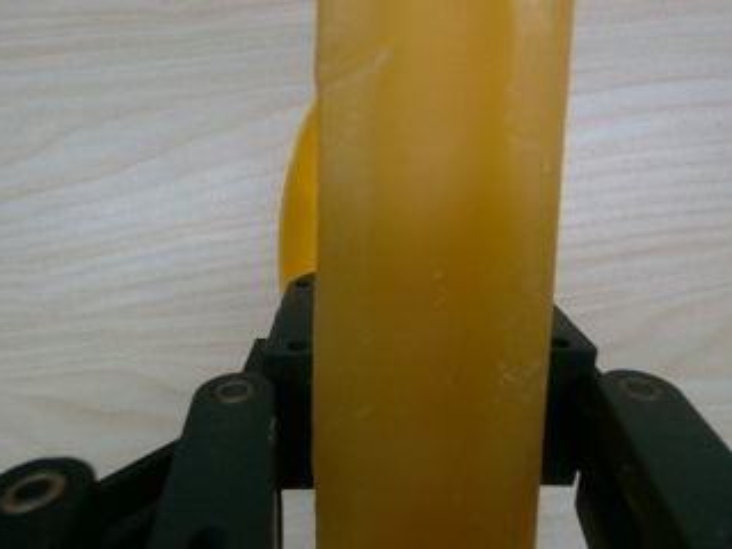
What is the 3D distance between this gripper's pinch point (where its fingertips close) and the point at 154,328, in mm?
136

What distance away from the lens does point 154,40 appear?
0.21 m

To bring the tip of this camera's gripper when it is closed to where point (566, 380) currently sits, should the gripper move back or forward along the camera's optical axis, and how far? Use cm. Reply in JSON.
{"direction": "back", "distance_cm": 3.5}

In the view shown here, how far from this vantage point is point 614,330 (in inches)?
8.30

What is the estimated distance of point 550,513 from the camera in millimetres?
208

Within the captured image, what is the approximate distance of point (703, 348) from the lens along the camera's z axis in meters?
0.21

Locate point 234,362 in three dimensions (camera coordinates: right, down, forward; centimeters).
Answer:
(-5.5, 3.7, 20.6)

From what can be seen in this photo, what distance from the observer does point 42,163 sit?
20.9 centimetres

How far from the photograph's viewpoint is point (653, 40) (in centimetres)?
21.8

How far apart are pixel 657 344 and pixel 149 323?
21.5 centimetres

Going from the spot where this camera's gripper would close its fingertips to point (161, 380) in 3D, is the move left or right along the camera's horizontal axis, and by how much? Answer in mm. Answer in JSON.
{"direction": "left", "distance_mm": 94}

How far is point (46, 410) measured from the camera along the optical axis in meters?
0.20

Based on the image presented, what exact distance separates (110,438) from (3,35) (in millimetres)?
177

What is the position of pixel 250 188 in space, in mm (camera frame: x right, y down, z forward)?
(-49, -36, 210)

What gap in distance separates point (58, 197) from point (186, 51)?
0.08 m

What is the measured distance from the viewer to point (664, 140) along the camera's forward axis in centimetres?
21.5

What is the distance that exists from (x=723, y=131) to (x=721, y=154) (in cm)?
1.0

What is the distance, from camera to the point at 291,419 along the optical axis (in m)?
0.08

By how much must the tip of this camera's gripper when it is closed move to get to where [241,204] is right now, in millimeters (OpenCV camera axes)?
(-62, -37, 96)

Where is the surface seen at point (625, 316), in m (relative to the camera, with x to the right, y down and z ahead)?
(0.111, 0.018, 0.211)

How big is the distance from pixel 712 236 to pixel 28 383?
297 millimetres

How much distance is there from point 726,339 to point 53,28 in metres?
0.32
